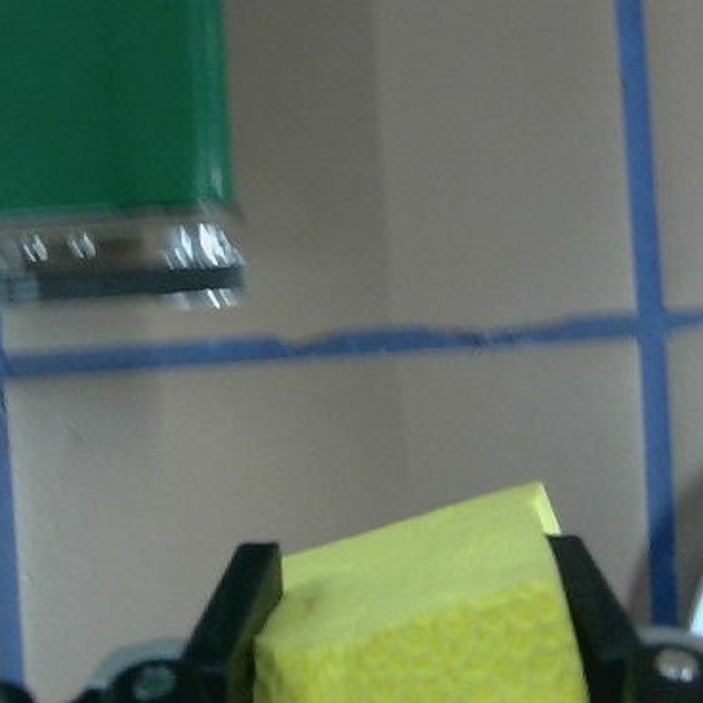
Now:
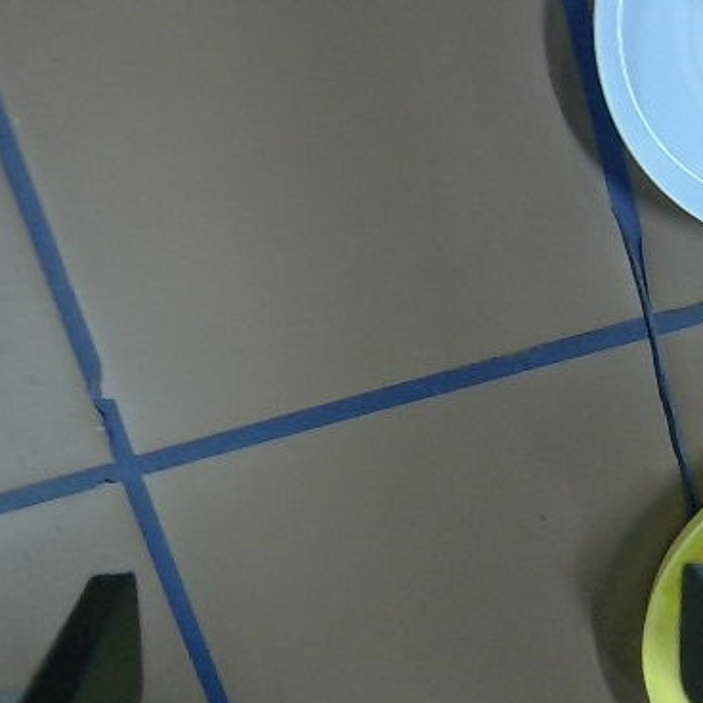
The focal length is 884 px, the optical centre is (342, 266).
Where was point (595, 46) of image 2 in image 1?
hidden
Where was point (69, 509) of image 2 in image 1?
out of view
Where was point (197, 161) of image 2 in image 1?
hidden
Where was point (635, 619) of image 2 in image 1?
out of view
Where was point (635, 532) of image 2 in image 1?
out of view
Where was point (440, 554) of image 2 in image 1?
out of view
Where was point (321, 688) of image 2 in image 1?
out of view
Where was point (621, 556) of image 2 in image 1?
out of view
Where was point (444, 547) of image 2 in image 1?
out of view
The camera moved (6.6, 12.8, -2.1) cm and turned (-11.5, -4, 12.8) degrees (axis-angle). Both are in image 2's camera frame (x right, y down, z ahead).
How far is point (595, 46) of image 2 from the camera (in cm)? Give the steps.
In image 1: hidden, so can't triangulate
Depth ≈ 35.5 cm
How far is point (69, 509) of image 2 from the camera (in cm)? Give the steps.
In image 1: out of view, so can't triangulate
Depth ≈ 41.2 cm
